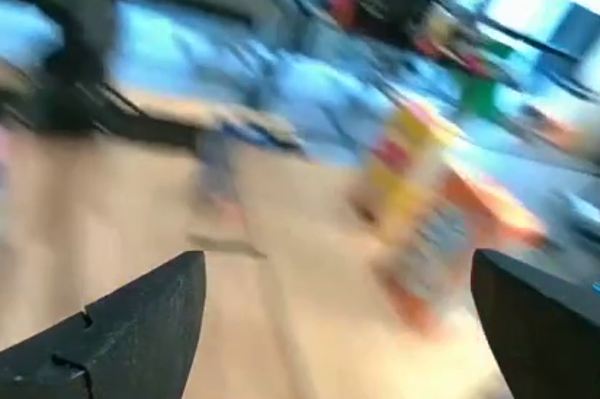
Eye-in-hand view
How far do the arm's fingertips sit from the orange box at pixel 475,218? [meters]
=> 0.255 m
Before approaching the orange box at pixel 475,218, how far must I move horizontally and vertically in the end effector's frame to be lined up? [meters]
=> 0.116 m to the right, 0.083 m down
